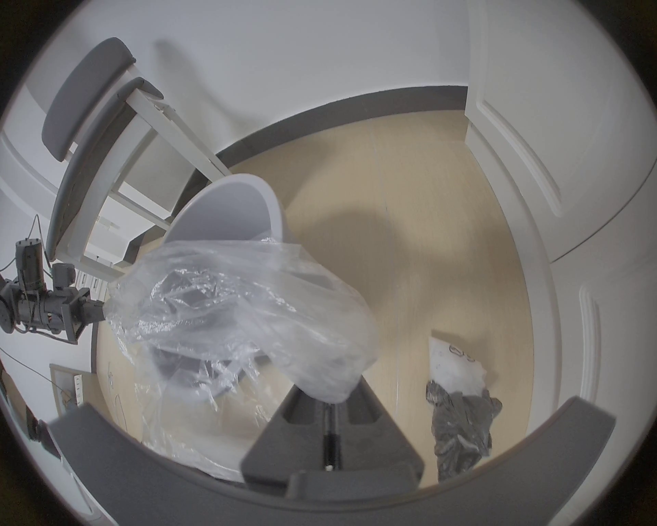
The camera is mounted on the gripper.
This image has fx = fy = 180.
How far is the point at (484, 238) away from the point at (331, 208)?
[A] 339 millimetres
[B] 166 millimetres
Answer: A
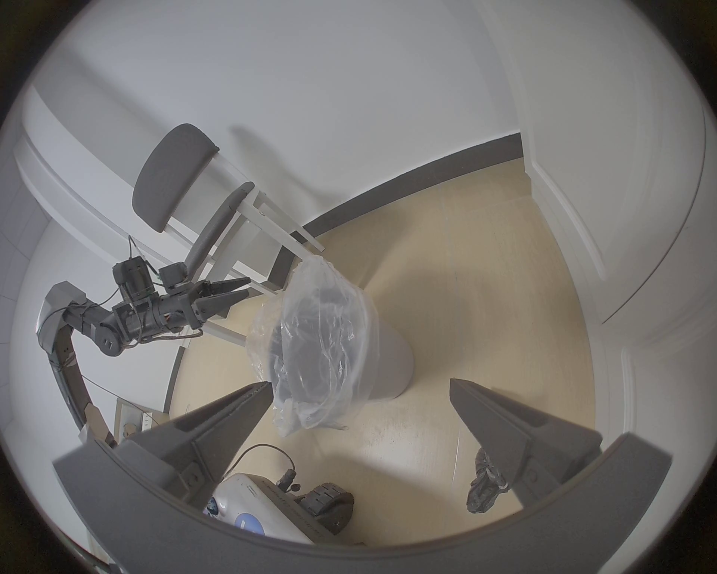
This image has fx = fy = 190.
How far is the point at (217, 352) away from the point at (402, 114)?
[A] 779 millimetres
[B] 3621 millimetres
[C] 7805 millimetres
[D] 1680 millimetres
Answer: D
